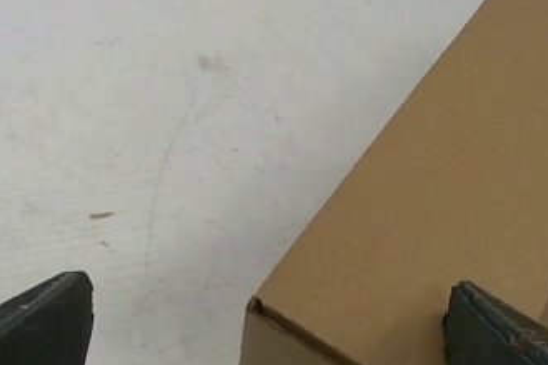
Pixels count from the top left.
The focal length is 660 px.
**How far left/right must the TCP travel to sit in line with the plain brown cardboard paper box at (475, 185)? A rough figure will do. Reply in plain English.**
For the plain brown cardboard paper box at (475, 185): 5 cm right.

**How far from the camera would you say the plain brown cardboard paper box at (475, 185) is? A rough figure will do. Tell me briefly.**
Roughly 17 cm.

